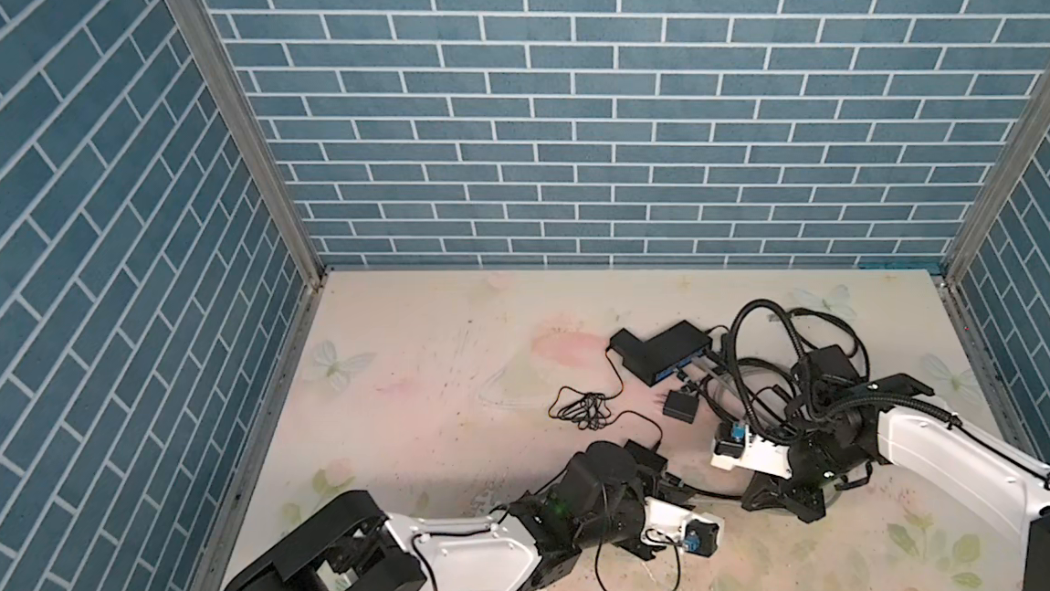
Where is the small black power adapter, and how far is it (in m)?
(680, 405), 1.037 m
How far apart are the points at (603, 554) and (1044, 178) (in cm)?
87.4
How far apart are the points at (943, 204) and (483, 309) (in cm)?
82.8
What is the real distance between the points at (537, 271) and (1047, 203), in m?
0.844
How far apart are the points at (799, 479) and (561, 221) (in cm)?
64.0
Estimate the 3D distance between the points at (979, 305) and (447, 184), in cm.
96.7
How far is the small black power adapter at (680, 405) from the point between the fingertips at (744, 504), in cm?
22.2
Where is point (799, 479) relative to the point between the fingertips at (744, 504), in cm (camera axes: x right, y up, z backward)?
4.5, 5.1, 8.6
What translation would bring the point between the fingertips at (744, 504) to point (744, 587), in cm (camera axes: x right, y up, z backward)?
0.5, -11.5, -2.5
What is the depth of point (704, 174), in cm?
112.3
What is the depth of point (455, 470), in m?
0.980
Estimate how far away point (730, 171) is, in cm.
110.3
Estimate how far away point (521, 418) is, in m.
1.037
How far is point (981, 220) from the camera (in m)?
1.183
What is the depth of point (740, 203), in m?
1.164
